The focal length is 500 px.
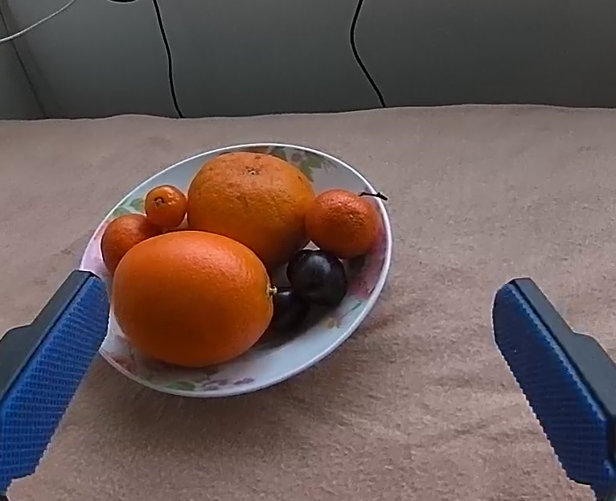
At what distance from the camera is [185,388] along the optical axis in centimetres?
21.4

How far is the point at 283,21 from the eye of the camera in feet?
1.542

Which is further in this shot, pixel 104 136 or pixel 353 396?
pixel 104 136

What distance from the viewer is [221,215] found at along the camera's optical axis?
0.250 metres

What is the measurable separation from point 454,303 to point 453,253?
3.6cm

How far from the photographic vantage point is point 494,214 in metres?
0.295

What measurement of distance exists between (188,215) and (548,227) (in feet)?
0.696

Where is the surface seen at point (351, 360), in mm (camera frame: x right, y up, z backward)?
(21, -56, -246)

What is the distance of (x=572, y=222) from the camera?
0.909ft

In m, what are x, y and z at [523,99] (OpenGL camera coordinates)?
(0.239, 0.157, -0.491)

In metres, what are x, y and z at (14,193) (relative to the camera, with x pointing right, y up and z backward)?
(-0.262, 0.039, -0.388)

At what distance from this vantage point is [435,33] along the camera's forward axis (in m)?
0.453

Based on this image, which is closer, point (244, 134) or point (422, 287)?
point (422, 287)

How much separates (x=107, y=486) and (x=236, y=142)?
275 millimetres

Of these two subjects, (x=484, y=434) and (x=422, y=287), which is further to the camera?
(x=422, y=287)

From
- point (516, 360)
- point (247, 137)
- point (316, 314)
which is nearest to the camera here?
point (516, 360)

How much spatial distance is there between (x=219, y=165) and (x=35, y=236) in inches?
7.32

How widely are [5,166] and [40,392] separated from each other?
432 mm

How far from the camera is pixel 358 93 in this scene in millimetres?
520

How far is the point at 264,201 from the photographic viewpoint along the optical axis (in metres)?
0.251

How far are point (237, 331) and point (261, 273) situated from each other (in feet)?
0.095

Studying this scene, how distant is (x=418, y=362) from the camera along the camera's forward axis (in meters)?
0.239

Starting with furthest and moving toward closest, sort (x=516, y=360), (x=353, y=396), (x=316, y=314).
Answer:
(x=316, y=314), (x=353, y=396), (x=516, y=360)
